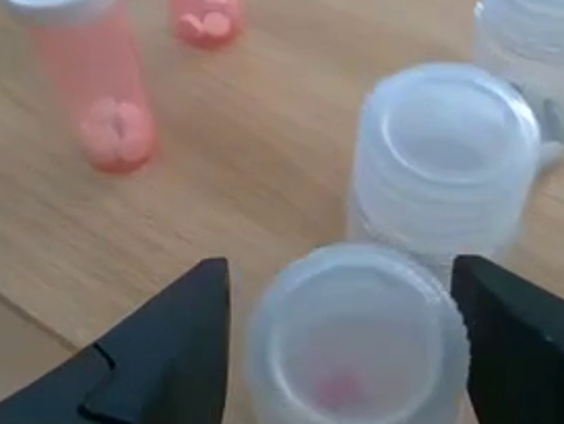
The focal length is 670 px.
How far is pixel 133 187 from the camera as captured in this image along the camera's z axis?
0.610 ft

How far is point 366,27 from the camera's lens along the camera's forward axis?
0.708ft

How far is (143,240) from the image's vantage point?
0.176 m

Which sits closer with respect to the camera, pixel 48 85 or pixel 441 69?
pixel 441 69

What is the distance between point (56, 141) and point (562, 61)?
139mm

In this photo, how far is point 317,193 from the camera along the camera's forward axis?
18.2 cm

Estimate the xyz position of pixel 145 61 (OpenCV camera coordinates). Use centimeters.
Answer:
(-4.4, -4.9, 21.3)

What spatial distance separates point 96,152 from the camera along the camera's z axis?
0.600 feet

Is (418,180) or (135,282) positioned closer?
(418,180)

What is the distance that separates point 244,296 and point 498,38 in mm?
86

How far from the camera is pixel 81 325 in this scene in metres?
0.164

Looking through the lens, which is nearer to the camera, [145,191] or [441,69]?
[441,69]

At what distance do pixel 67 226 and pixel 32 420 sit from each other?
128 mm

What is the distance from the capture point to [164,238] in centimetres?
17.6

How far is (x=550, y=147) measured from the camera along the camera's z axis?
0.582 feet

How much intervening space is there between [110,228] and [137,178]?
0.017 metres

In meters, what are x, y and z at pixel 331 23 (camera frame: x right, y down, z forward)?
(0.016, -0.062, 0.217)
